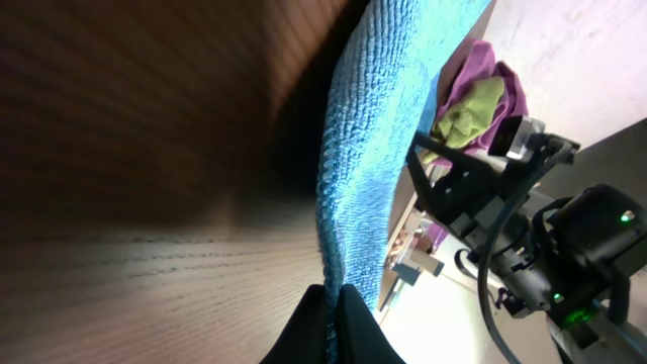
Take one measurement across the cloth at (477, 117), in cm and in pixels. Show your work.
Actual span ≈ 5.9 cm
Edges: (460, 101), (488, 127)
Span in the image = sqrt((488 - 460)^2 + (127 - 101)^2) = 38 px
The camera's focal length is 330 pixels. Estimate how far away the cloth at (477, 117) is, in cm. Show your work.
Distance from the camera = focal length * actual span / span in the image = 330 * 5.9 / 38 = 51.2 cm
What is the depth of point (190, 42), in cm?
6.1
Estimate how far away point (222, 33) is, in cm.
6.7
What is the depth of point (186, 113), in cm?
6.9
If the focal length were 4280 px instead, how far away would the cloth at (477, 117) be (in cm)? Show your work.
Distance from the camera = focal length * actual span / span in the image = 4280 * 5.9 / 38 = 664.5 cm
